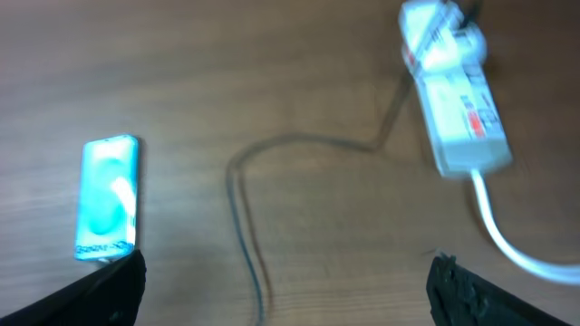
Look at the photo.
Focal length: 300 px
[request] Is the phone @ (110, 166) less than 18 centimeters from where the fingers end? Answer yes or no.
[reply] No
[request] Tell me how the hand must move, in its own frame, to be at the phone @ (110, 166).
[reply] Left by 21.9 centimeters, down by 8.2 centimeters and forward by 25.0 centimeters
